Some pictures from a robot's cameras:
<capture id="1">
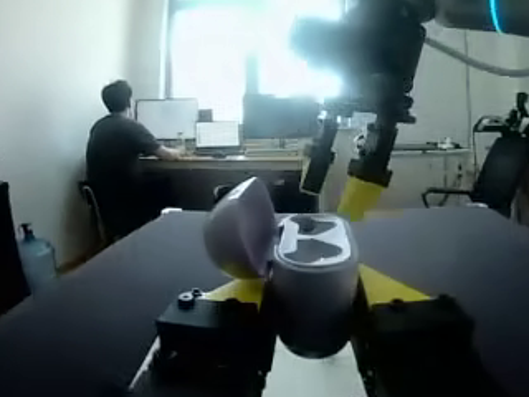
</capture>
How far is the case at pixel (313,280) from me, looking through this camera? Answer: about 0.09 m
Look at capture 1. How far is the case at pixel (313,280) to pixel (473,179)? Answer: about 2.43 m
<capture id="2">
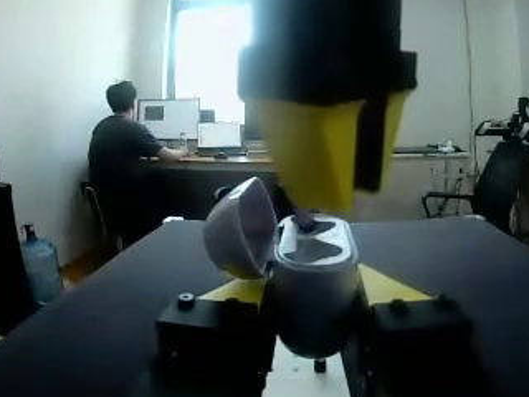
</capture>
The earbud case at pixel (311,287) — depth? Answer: about 0.09 m
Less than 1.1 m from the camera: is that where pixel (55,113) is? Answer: no
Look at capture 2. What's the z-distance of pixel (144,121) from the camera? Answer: about 2.59 m
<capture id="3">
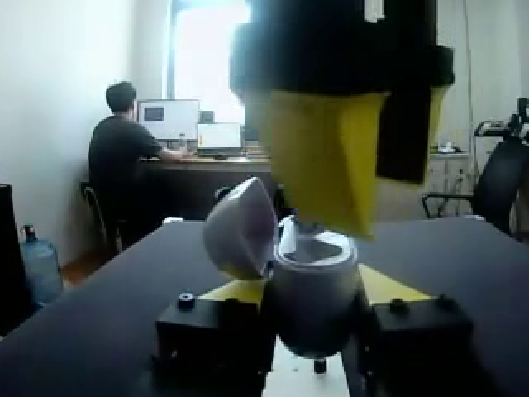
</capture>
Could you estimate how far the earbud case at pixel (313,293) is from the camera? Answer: about 0.09 m
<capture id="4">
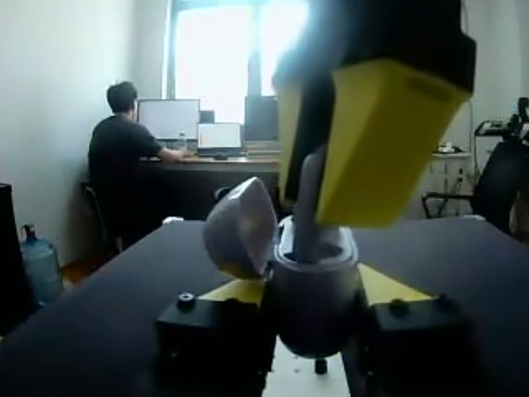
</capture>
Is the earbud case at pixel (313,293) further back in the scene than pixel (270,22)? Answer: no
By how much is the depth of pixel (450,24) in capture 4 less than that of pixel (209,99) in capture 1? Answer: 2.88 m
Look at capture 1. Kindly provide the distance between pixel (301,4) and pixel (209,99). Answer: about 1.16 m
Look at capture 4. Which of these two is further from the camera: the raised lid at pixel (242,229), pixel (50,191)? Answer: pixel (50,191)
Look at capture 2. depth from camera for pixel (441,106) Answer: about 2.55 m
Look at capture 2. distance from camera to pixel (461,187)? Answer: about 2.08 m
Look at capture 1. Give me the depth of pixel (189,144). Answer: about 2.55 m
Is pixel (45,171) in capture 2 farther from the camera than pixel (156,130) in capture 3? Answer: no
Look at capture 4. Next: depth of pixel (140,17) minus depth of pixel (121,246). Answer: about 0.70 m
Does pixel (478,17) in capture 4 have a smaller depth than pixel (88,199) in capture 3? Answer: no
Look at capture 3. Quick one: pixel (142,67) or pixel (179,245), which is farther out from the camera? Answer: pixel (142,67)
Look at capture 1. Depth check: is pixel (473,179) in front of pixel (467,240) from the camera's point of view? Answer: no
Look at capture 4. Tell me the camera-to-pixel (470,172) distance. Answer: about 2.09 m
